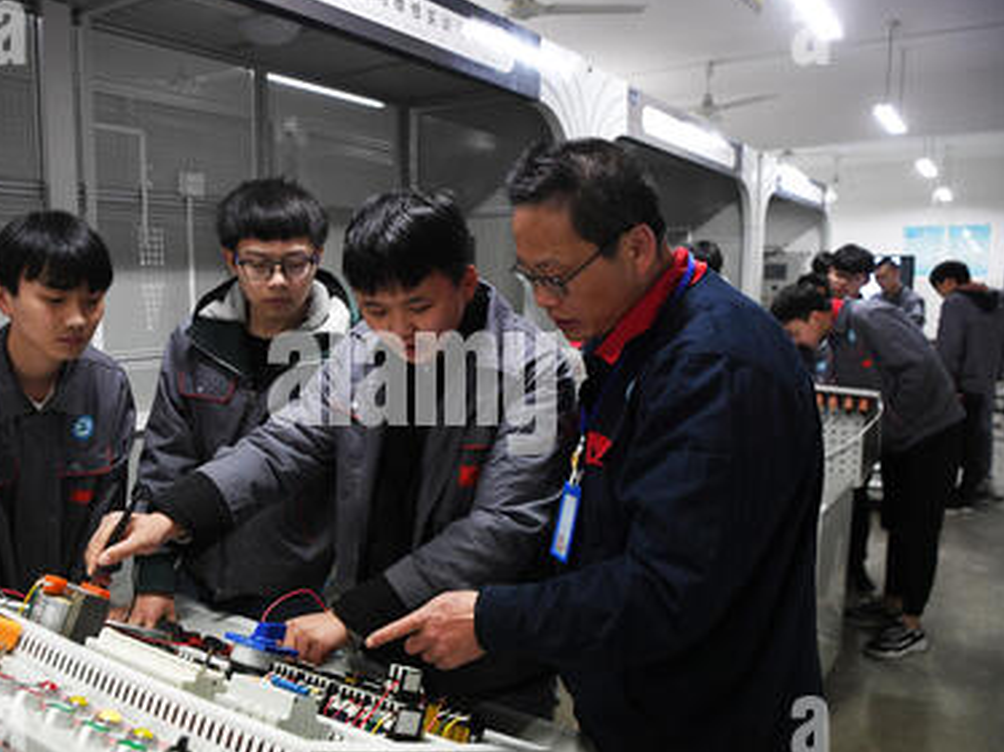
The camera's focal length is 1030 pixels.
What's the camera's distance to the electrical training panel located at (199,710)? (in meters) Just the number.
1.142

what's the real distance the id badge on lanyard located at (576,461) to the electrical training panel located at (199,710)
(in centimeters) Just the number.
61.9

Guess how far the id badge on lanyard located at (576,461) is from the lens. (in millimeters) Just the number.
1449

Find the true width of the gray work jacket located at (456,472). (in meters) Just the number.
0.553

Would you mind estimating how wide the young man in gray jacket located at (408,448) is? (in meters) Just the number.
0.445

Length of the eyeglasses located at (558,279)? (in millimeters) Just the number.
140

